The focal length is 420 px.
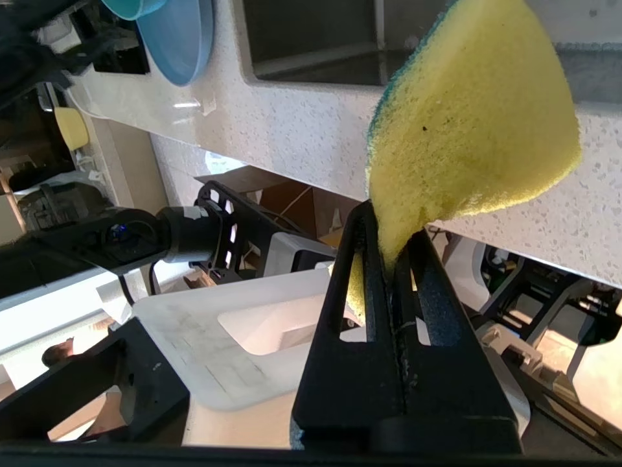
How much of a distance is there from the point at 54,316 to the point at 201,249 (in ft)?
11.164

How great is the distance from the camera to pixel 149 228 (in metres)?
0.610

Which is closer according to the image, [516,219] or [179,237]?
[516,219]

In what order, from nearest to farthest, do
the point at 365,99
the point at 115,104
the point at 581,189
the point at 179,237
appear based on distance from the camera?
the point at 581,189, the point at 365,99, the point at 179,237, the point at 115,104

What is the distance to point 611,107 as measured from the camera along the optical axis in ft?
0.730

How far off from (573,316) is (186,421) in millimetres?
1045

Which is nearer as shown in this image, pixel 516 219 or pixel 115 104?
pixel 516 219

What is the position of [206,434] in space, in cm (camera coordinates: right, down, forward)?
(-6.5, 12.6, 26.9)

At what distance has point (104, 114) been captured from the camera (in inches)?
40.42

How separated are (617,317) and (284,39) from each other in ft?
3.083

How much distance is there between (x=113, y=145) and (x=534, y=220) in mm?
1233

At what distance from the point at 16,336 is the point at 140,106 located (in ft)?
10.976

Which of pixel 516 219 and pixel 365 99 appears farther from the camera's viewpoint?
pixel 365 99

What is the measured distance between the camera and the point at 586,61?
1.142ft

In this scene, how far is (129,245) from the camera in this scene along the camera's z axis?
0.587 metres

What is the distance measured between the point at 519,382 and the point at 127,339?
1.079 ft

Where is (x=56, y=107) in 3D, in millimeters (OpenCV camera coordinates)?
(-708, -352, 1225)

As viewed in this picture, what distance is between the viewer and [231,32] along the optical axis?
500mm

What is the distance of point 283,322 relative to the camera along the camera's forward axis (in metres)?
0.429

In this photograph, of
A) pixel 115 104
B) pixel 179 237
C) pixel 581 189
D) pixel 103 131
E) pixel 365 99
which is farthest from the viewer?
pixel 103 131

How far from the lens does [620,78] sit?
27.7 cm

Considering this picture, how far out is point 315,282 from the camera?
0.477 meters

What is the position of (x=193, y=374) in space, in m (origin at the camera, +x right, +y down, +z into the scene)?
(-0.078, 0.093, 0.285)
